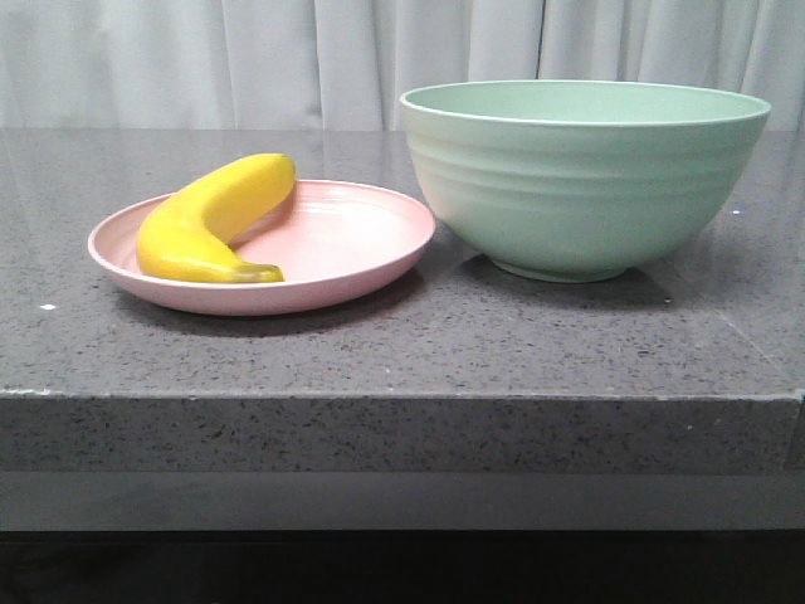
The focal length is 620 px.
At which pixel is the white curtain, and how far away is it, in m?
(64, 63), 0.805 m
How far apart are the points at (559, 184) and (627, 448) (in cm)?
11.9
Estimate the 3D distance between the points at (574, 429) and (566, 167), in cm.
11.4
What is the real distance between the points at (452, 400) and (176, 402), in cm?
11.3
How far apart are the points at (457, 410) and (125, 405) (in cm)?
13.5
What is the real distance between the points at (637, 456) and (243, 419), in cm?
16.5
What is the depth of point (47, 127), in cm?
84.3
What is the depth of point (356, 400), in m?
0.25
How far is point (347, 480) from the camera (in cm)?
29.0
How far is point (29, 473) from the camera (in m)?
0.29
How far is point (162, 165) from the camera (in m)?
0.86
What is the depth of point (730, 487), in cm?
29.3
